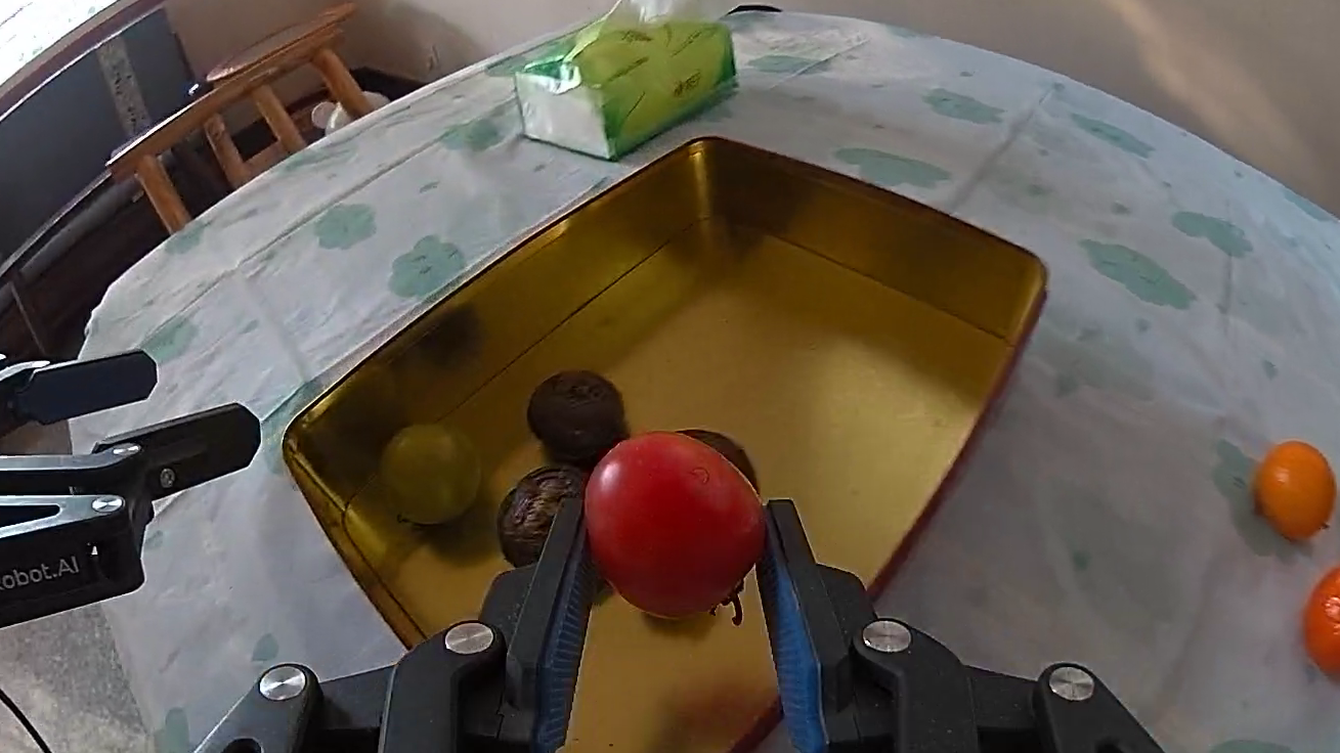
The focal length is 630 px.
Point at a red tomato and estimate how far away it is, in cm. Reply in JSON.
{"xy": [673, 525], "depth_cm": 9.9}
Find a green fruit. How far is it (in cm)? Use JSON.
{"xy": [432, 473], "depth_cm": 19.7}
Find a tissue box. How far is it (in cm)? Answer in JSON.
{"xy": [629, 87], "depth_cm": 36.1}
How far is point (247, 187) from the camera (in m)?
0.448
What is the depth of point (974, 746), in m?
0.054
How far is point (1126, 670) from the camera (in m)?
0.143
